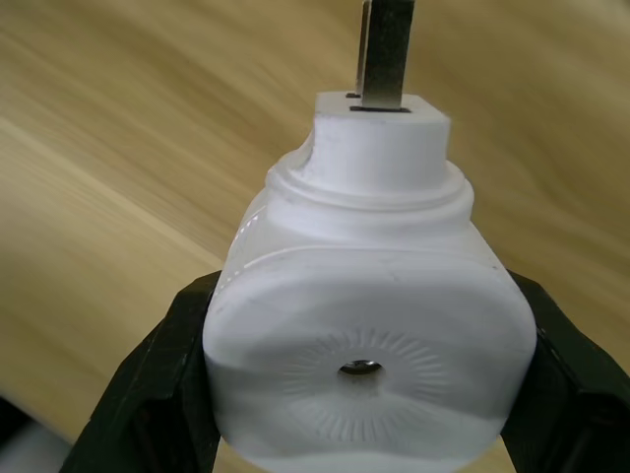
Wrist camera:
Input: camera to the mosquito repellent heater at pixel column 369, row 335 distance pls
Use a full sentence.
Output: From the look of it, the mosquito repellent heater at pixel column 369, row 335 is 6.1 centimeters from the camera.
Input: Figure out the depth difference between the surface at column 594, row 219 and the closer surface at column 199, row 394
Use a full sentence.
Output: Along the viewing axis, the surface at column 594, row 219 lies beyond the surface at column 199, row 394 by 8.3 centimeters.
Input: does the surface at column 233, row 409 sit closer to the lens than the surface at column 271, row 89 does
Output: Yes.
